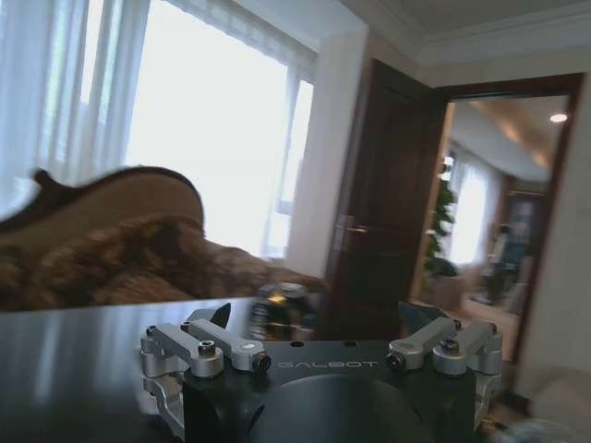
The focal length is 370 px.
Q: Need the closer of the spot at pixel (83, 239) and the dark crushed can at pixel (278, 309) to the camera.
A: The dark crushed can at pixel (278, 309) is the nearer one.
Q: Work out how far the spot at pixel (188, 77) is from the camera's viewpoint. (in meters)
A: Its depth is about 2.492 meters.
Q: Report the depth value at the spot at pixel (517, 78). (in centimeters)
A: Roughly 229.9 centimeters.
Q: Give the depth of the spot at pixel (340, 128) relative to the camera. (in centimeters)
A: I'd estimate 240.5 centimeters.
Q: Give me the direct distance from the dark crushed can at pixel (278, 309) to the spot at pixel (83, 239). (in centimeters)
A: approx 128.2 centimeters
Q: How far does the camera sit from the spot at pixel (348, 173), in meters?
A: The spot at pixel (348, 173) sits about 2.314 meters away.
